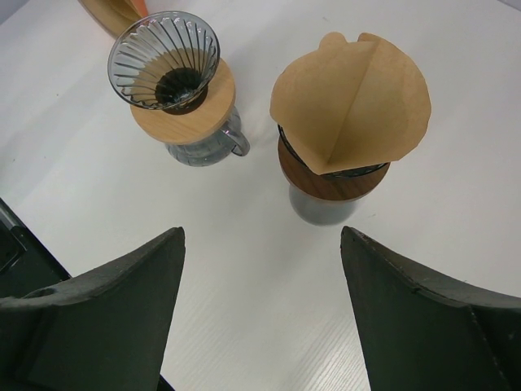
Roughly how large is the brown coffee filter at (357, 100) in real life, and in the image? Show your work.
Physical size ≈ 10.4 cm
Opposite edges: (295, 151), (410, 59)
Size in pixels = √((410 − 295)² + (151 − 59)²) = 147 px
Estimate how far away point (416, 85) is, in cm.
21.8
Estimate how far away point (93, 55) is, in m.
0.51
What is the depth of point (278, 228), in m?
0.41
